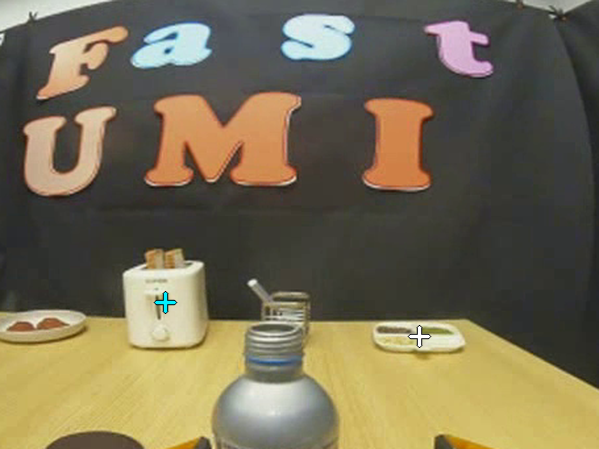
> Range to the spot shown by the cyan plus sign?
About 63.8 cm.
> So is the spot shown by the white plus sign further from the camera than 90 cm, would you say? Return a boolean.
false
